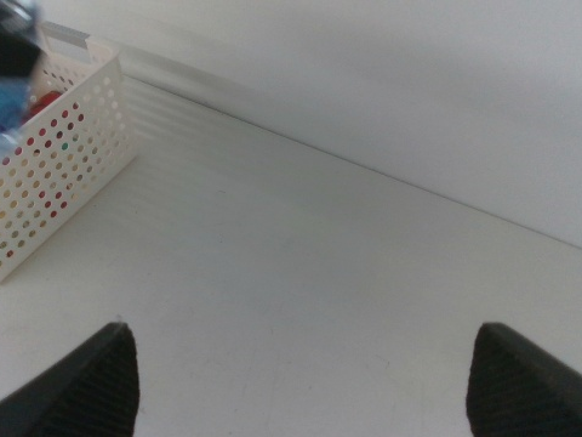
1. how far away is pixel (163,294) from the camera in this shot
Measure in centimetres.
54.0
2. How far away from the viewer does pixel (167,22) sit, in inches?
26.1
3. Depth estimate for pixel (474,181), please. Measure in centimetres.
57.6
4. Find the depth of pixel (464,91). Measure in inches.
20.0
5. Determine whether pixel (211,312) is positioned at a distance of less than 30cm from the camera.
No.
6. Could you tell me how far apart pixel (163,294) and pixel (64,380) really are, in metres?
0.463
